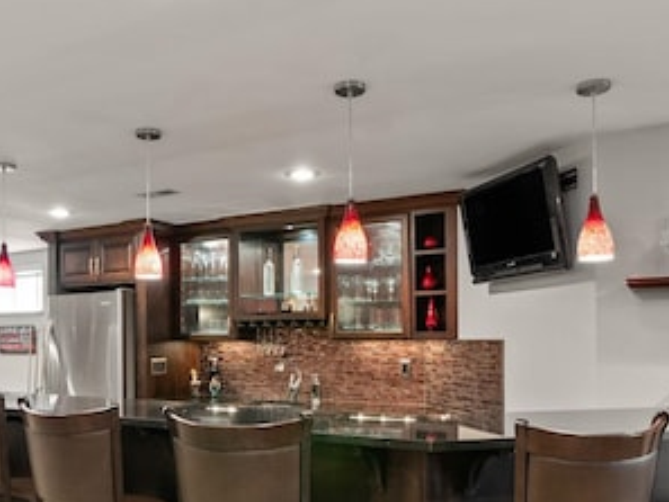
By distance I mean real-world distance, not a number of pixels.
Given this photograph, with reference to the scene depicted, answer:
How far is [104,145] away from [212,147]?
0.55 m

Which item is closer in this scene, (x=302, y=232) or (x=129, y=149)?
(x=129, y=149)

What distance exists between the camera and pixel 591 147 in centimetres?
366

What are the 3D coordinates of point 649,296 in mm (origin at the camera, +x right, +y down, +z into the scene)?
(1435, 224, 3411)

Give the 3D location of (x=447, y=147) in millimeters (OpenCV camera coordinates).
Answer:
(567, -518, 3835)

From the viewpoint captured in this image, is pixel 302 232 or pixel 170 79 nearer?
pixel 170 79

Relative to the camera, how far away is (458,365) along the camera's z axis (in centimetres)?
485

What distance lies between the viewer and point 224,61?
2610 mm

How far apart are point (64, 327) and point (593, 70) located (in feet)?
14.9

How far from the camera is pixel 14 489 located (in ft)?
8.61

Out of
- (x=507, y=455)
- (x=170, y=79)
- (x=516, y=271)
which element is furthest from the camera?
(x=516, y=271)

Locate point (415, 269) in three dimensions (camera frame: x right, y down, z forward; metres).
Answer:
(0.55, 0.14, 5.00)

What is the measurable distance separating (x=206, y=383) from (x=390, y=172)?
261cm

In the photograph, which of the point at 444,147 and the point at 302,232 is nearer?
the point at 444,147

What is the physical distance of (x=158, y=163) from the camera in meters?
3.95

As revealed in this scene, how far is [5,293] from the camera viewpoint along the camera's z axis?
742 centimetres

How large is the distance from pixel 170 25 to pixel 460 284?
3.00m

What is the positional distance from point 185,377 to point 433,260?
2.34 m

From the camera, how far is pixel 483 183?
431 cm

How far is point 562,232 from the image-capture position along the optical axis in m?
3.68

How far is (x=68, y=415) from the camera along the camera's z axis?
7.07ft

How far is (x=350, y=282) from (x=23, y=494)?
3.00 m

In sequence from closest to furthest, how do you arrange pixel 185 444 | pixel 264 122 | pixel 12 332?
pixel 185 444, pixel 264 122, pixel 12 332
